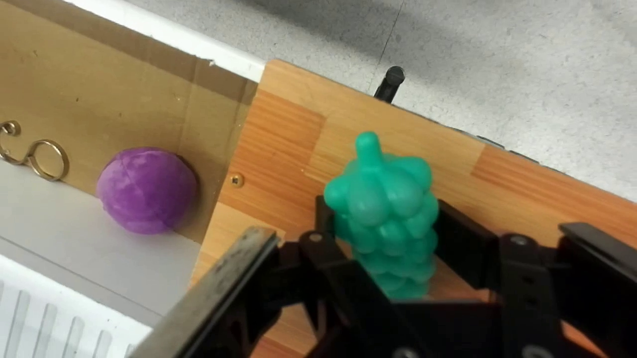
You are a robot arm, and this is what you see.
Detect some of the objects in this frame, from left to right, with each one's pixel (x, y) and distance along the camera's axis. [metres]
1. white plastic basket: [41, 317], 0.215 m
2. cardboard box: [97, 87], 0.284 m
3. purple ball: [146, 190], 0.242 m

